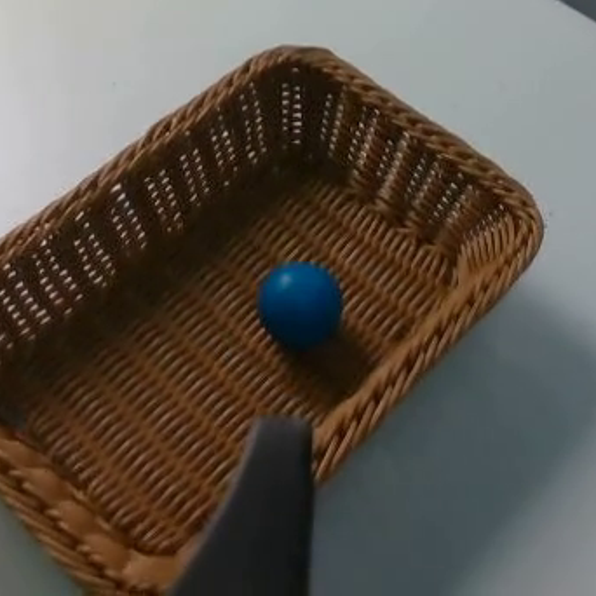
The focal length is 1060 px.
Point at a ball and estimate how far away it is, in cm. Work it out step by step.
Pixel: (302, 304)
Endpoints: (300, 262), (300, 351)
Span in the image = 351 − 262 = 89 px
Real span ≈ 4.5 cm
Depth = focal length × real span ÷ span in the image = 1060 × 4.5 ÷ 89 = 53.6 cm
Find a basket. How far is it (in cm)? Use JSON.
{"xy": [220, 318], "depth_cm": 57.0}
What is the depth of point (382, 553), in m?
0.506
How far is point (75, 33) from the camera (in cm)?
71.2
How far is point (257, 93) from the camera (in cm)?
60.4
